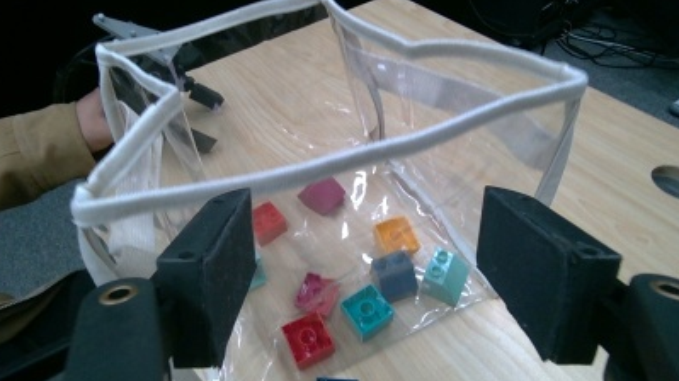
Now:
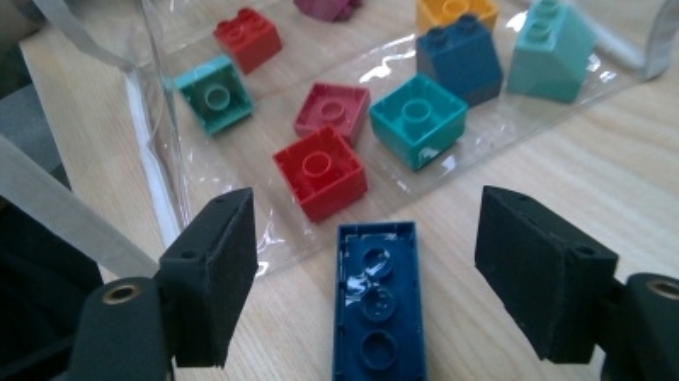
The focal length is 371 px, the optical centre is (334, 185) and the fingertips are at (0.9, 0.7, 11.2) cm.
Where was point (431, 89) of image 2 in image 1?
[376, 296]
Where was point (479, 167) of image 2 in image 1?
[399, 342]
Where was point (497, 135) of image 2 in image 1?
[411, 322]
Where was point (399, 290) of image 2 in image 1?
out of view
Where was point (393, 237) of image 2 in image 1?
out of view
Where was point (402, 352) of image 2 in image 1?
out of view
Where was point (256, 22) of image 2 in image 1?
[273, 216]
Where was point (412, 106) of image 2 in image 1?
[364, 304]
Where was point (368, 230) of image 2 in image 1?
out of view
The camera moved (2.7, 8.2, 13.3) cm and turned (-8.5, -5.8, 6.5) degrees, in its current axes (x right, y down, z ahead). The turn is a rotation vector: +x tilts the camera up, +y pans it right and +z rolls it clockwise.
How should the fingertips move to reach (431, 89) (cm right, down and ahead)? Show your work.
Same point in image 1: (376, 296)
Lens distortion: small
Corrected for the turn = (376, 296) rotated by (8.5, 5.8, -6.5) degrees = (422, 232)
Shift in y = 232 - 89 = 143 px
Pixels from centre = 232 - 185 = 47 px
Depth = (focal length × move down - pixels from centre × move ahead) / shift = (371 × 8.2 - 47 × 13.3) / 143 = (3042.2 - 625.1) / 143 = 2417.1 / 143 = 16.9 cm
Right of the camera = (x - centre x) × depth / focal length = (431 - 334) × 16.9 / 371 = 4.4 cm
Down from the camera = (y - centre y) × depth / focal length = (89 - 185) × 16.9 / 371 = -4.4 cm
From the fingertips = (right, down, depth) - fingertips = (4.4, -4.4, 16.9) - (0.9, 0.7, 11.2) = (3.5, -5.1, 5.7) cm
If I closed now, would that point be between the fingertips? no
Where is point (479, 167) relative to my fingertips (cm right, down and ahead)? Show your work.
Same point in image 1: (399, 342)
Lens distortion: small
Corrected for the turn = (399, 342) rotated by (8.5, 5.8, -6.5) degrees = (448, 274)
Shift in y = 274 - 167 = 107 px
Pixels from centre = 274 - 185 = 89 px
Depth = (focal length × move down - pixels from centre × move ahead) / shift = (371 × 8.2 - 89 × 13.3) / 107 = (3042.2 - 1183.7) / 107 = 1858.5 / 107 = 17.4 cm
Right of the camera = (x - centre x) × depth / focal length = (479 - 334) × 17.4 / 371 = 6.8 cm
Down from the camera = (y - centre y) × depth / focal length = (167 - 185) × 17.4 / 371 = -0.8 cm
From the fingertips = (right, down, depth) - fingertips = (6.8, -0.8, 17.4) - (0.9, 0.7, 11.2) = (5.9, -1.5, 6.2) cm
If I closed now, would that point be between the fingertips? no
